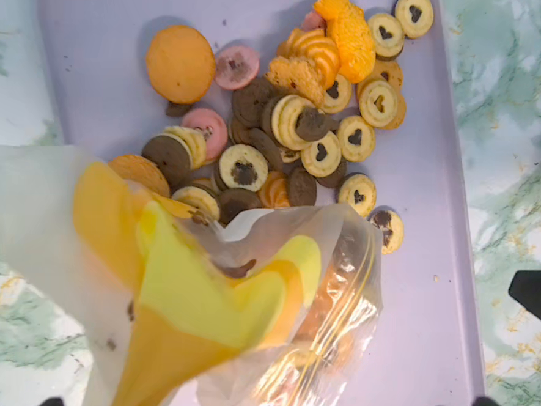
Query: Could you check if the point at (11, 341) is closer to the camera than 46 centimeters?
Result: Yes
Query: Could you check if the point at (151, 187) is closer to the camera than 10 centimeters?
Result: No
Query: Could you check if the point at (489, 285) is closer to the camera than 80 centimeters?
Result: Yes
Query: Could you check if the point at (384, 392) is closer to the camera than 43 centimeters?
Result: Yes
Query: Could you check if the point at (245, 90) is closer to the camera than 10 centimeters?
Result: No
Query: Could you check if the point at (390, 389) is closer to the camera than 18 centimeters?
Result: No
